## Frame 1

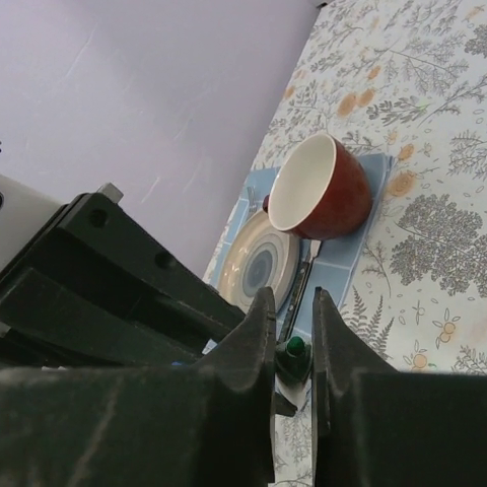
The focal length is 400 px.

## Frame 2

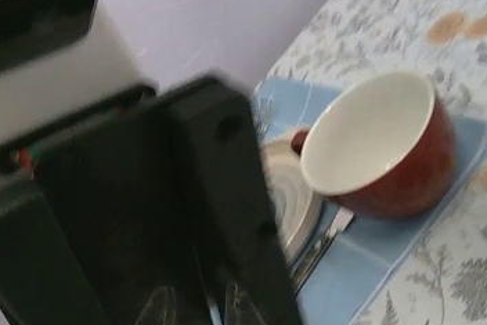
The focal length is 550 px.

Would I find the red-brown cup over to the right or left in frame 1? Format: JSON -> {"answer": "right"}
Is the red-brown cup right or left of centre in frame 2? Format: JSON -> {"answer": "right"}
